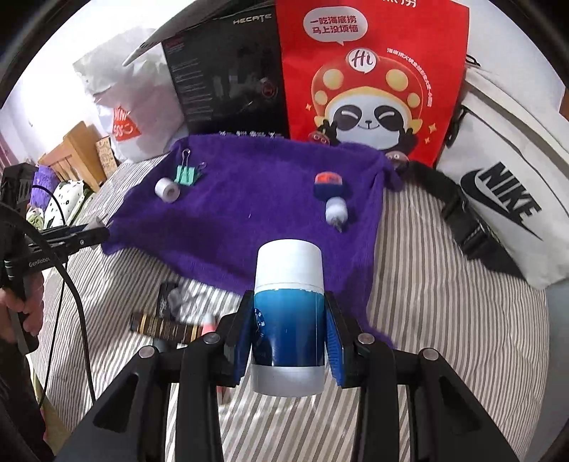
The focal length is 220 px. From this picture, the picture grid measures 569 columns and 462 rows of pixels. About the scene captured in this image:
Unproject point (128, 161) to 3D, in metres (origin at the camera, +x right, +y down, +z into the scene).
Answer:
(-0.382, -0.189, 0.389)

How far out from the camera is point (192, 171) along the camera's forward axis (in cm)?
29.3

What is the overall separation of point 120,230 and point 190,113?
25.0 centimetres

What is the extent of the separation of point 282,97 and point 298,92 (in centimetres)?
3.6

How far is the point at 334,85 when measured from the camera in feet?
0.721

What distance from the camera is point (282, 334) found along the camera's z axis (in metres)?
0.089

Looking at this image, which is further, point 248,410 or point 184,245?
point 184,245

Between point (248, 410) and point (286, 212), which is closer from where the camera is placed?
point (248, 410)

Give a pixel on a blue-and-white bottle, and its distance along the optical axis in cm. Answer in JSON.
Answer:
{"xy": [289, 313], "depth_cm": 9.2}

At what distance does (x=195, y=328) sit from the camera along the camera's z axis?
0.586 ft

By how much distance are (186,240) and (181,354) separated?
19.7 cm

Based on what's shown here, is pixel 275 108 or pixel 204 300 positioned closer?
pixel 204 300

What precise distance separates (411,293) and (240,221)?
8.02 inches

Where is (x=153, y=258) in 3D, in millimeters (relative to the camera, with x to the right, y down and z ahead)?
(-174, 22, 242)

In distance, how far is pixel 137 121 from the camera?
0.280 m

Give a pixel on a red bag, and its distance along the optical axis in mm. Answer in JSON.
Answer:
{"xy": [370, 71], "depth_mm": 189}

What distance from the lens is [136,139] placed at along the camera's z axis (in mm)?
315

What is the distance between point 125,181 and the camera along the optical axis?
1.174 ft

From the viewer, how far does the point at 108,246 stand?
0.810 feet
